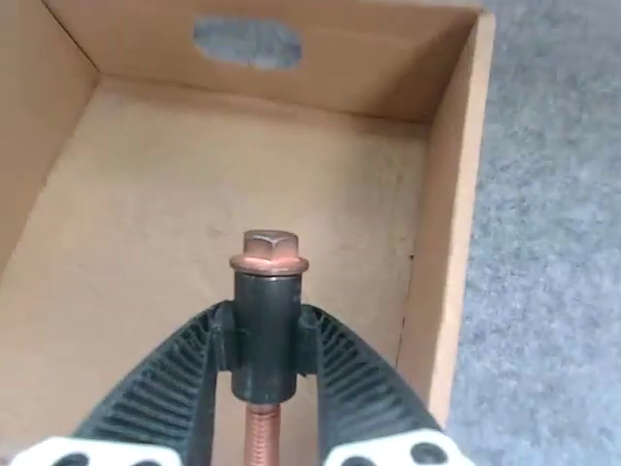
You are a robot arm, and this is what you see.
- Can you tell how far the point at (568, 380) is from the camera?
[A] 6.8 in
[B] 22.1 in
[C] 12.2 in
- A
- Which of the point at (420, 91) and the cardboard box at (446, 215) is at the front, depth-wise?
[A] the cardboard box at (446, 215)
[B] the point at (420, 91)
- A
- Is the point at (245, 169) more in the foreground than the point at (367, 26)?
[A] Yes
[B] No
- B
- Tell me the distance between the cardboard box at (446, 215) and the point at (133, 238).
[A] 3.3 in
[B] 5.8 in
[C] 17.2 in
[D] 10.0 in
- B
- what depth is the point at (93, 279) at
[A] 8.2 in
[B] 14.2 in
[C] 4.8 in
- A
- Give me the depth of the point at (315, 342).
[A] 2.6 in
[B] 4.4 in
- B
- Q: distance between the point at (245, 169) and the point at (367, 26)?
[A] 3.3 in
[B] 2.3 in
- A
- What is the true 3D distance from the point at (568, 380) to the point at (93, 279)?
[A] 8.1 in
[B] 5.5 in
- A
